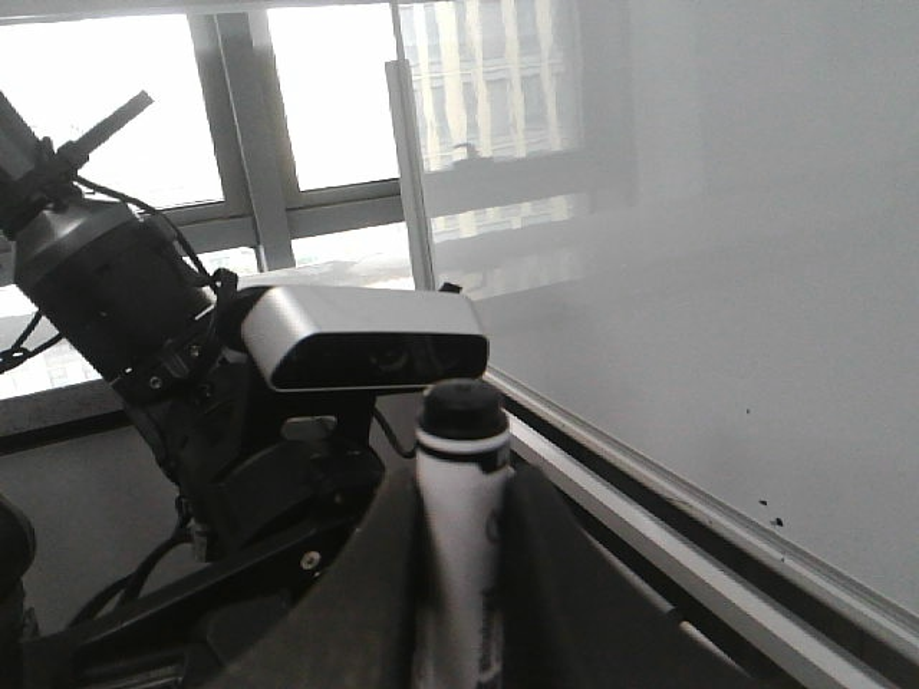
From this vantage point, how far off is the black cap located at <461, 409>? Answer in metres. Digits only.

0.107

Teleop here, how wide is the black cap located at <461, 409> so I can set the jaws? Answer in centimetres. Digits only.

1.3

